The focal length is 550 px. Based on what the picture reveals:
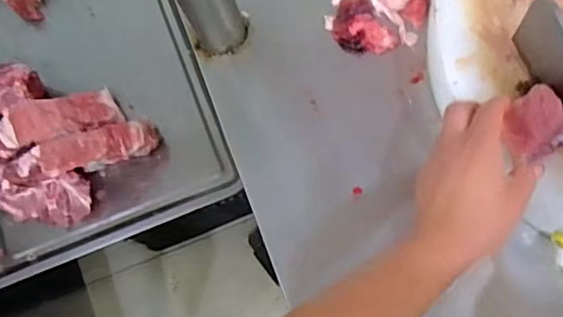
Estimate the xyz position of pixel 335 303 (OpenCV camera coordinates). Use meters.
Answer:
(0.033, 0.086, 0.317)

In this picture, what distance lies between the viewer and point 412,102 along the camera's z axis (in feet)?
1.877

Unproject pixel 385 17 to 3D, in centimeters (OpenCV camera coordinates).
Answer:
(11.6, -15.1, 59.5)

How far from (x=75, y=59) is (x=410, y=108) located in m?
0.543

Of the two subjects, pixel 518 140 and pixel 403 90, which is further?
pixel 403 90

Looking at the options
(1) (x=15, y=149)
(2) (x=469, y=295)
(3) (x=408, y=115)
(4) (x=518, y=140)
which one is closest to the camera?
(4) (x=518, y=140)

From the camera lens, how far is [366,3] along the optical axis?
0.591 m

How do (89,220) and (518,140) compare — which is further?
(89,220)

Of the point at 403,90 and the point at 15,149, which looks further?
the point at 15,149

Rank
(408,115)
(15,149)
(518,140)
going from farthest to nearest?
(15,149) → (408,115) → (518,140)

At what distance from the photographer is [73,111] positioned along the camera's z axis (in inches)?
29.93

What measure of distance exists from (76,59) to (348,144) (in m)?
0.496

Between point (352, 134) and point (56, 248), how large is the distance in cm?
45.1

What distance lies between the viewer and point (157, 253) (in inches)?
53.32

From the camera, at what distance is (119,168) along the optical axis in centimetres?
80.5

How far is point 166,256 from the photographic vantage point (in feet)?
4.478

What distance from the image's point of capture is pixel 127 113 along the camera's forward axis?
0.812 m

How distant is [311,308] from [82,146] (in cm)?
50.4

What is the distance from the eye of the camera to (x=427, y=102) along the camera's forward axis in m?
0.579

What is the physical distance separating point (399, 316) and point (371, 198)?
0.822ft

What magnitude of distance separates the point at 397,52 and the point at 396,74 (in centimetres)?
2.5

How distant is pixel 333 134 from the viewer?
58.3cm

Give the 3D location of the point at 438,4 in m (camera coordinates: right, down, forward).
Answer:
(0.157, -0.150, 0.535)
